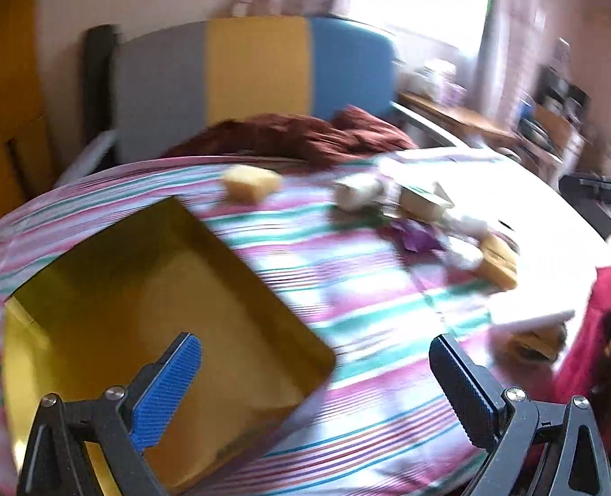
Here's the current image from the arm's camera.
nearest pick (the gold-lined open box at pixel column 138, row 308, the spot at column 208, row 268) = the gold-lined open box at pixel column 138, row 308
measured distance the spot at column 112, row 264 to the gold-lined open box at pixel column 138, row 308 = 9 centimetres
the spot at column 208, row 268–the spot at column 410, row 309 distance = 21 centimetres
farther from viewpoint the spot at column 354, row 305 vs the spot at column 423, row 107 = the spot at column 423, row 107
